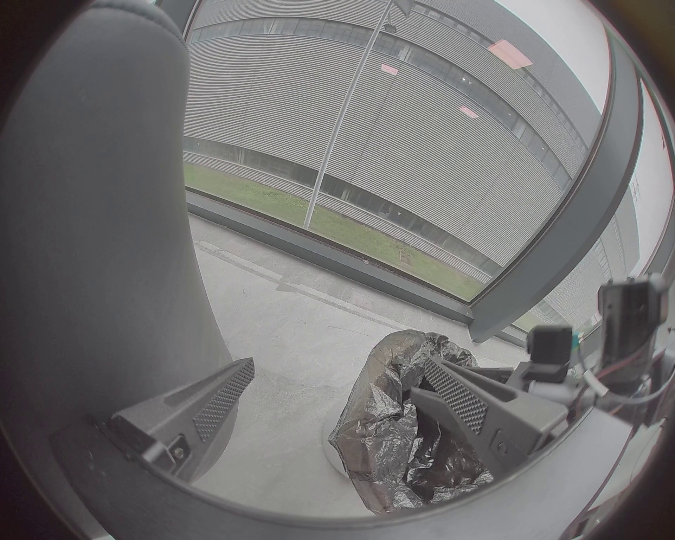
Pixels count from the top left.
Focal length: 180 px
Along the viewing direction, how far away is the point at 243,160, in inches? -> About 19.6in.
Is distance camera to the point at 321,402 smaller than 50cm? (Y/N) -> Y.
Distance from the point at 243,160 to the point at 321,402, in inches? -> About 28.0in.
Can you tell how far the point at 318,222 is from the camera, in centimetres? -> About 59.8cm.
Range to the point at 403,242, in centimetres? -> About 58.5cm.
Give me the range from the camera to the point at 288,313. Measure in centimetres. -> About 45.1cm.
